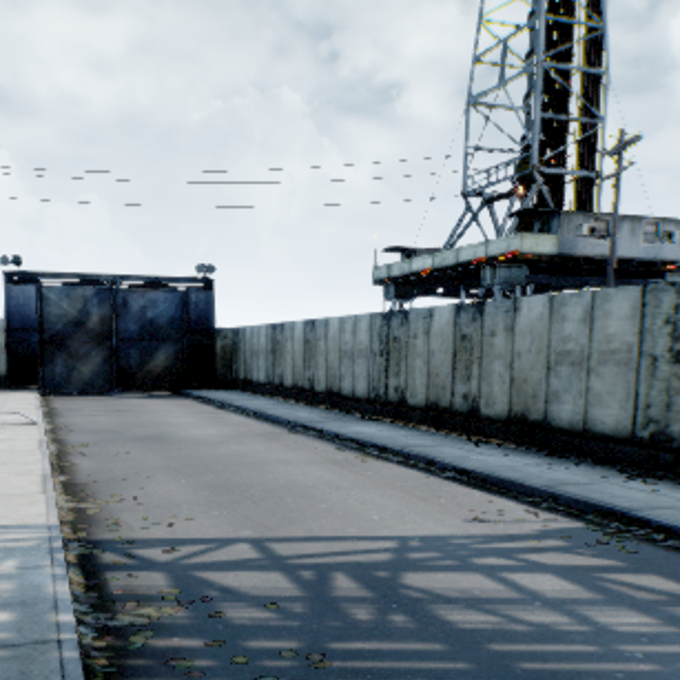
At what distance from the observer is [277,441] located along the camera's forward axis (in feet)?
60.1

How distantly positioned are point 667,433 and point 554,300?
3.99 meters

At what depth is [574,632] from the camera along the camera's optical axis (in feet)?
20.0

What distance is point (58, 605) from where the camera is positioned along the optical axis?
549cm

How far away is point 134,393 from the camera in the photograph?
37379 millimetres

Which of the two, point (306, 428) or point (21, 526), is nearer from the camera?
point (21, 526)

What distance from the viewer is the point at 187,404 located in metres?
30.4

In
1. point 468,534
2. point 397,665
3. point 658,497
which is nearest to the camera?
point 397,665

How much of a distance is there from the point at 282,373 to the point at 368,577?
24879 mm

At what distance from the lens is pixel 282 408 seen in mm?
26579

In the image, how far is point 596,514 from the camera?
419 inches

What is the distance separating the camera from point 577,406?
15.5 metres

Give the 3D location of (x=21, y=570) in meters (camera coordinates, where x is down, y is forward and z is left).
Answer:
(2.26, 6.35, 3.13)

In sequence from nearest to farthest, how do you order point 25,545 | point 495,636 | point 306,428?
point 495,636 < point 25,545 < point 306,428

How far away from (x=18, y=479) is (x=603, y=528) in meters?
8.94

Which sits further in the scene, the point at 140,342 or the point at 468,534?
the point at 140,342

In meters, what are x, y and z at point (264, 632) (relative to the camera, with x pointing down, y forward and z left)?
(2.49, 5.68, 0.64)

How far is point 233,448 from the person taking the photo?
16.8 metres

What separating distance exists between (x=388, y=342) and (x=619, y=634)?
17094mm

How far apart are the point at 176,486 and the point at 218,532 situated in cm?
327

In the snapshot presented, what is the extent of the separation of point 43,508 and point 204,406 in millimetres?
20470

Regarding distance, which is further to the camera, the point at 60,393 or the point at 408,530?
the point at 60,393

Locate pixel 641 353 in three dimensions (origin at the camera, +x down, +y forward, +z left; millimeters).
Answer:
(389, 14136, -5454)
